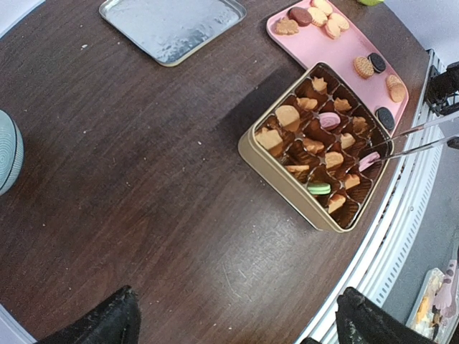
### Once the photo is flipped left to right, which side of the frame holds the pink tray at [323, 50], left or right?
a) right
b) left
b

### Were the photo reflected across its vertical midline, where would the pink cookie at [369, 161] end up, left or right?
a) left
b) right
a

